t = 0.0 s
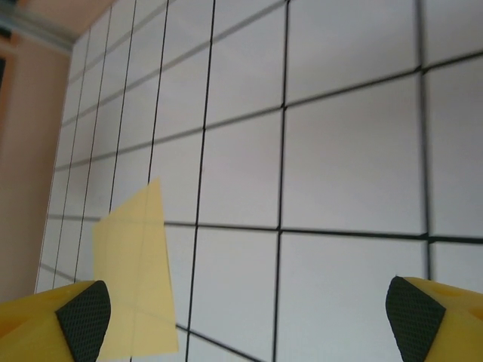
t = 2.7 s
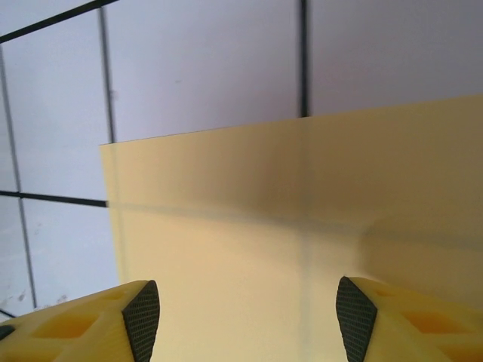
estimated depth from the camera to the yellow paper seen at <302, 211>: 4 in
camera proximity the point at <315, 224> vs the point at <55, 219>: The point at <315, 224>
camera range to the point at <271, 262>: 5 in
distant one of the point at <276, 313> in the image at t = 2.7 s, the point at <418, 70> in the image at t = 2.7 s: The point at <276, 313> in the image at t = 2.7 s
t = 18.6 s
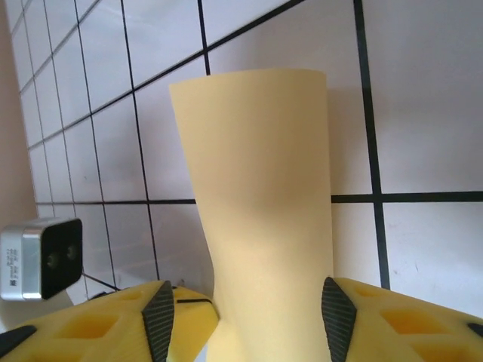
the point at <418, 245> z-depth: 5 in
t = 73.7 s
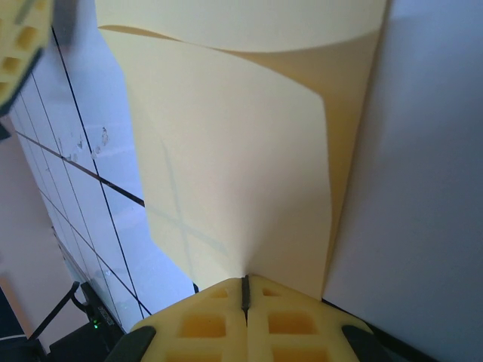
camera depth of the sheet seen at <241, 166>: 3 in
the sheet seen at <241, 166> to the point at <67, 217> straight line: 14 in
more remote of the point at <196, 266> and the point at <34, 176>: The point at <34, 176>
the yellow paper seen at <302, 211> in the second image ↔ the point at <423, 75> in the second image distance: 2 in
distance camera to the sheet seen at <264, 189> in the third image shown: 5 in
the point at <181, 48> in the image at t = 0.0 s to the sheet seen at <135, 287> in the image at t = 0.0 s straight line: 12 in
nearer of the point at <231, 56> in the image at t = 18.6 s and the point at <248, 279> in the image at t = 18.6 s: The point at <248, 279> in the image at t = 18.6 s
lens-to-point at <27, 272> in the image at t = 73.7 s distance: 22 in
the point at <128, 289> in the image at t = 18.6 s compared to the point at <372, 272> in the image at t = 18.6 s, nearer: The point at <128, 289> in the image at t = 18.6 s
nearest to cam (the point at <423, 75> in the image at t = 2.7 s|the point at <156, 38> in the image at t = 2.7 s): The point at <423, 75> in the image at t = 2.7 s
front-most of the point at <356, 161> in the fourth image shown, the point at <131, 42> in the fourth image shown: The point at <356, 161> in the fourth image shown
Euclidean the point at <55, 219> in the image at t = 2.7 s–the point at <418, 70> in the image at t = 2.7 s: 8 in
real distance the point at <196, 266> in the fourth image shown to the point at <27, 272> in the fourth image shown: 24 in
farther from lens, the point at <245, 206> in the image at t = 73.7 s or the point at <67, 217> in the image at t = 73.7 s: The point at <67, 217> in the image at t = 73.7 s
